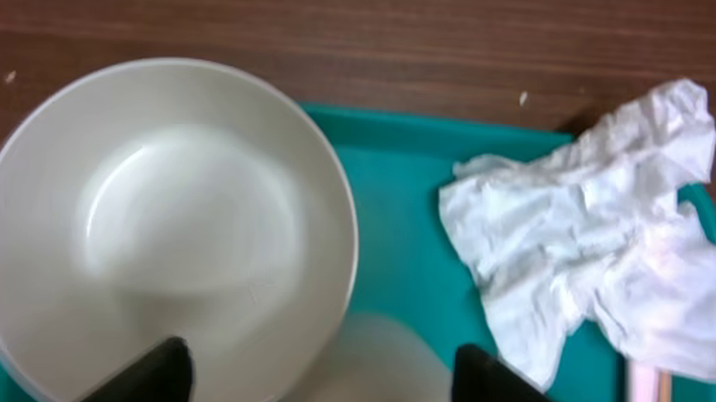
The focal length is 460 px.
Between the surface at (627, 34) and the surface at (323, 112), which is further from where the shot was taken?
surface at (627, 34)
Please tell me whether the surface at (439, 13) or the surface at (188, 154) is farther from the camera.
surface at (439, 13)
Estimate the camera's range to the surface at (186, 222). Answer in cm.
17.6
Give the depth of the surface at (209, 171) relative to the camera. Answer in cm.
17.6
Depth of the surface at (430, 68) from the viewer? Answer in cm.
21.5
